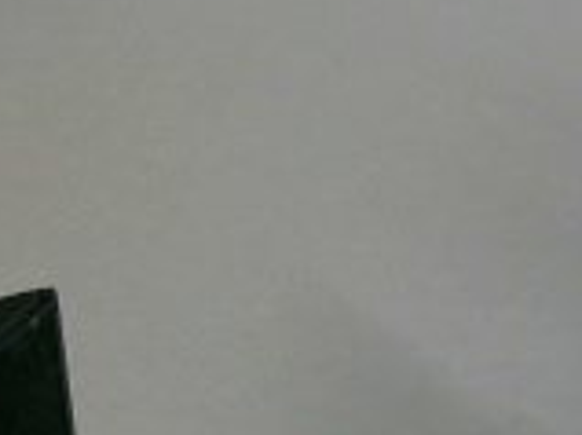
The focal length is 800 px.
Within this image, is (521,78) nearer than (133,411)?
No

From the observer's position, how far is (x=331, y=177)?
7.16 inches

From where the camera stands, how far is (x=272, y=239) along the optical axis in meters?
0.17

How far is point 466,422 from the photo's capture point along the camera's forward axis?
0.14m

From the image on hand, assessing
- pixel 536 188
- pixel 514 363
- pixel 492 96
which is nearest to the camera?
pixel 514 363

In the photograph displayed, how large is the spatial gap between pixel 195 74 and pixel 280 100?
2.9 centimetres

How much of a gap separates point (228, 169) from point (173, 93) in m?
0.04

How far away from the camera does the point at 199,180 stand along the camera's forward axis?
0.19m

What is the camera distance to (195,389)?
0.509ft

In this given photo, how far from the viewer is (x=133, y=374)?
16.1 cm

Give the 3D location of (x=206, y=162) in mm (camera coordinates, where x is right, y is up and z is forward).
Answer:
(-20, 13, 195)

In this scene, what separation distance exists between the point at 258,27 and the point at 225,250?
0.256 feet

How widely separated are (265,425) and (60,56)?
5.59 inches

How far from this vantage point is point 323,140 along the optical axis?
0.19 m

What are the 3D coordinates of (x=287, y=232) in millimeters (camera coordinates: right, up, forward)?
(0, -3, 175)

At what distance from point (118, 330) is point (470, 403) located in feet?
0.25

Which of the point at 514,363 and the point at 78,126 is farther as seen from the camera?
the point at 78,126

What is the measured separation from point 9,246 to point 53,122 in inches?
1.67

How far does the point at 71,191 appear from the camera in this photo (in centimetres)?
20.2

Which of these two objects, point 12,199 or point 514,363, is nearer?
point 514,363

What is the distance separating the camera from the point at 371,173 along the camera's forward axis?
0.588 feet

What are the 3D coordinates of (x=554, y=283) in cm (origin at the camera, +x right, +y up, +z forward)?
(5.1, -1.3, 14.9)

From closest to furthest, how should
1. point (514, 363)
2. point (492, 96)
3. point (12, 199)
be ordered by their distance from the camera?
1. point (514, 363)
2. point (492, 96)
3. point (12, 199)
